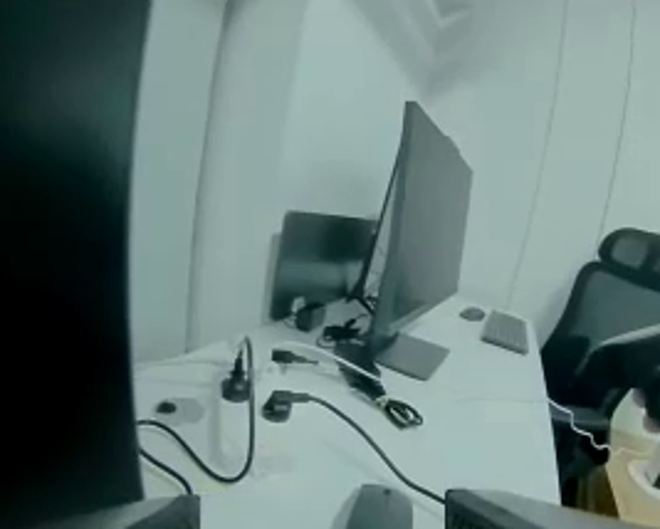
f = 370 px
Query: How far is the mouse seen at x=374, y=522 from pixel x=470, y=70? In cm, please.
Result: approximately 181.5 cm
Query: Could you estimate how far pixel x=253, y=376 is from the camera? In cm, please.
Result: approximately 47.0 cm
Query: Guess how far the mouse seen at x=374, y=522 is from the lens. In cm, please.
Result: approximately 27.5 cm
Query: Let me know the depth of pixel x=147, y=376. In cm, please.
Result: approximately 47.8 cm
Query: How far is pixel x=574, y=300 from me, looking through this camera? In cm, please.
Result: approximately 127.7 cm
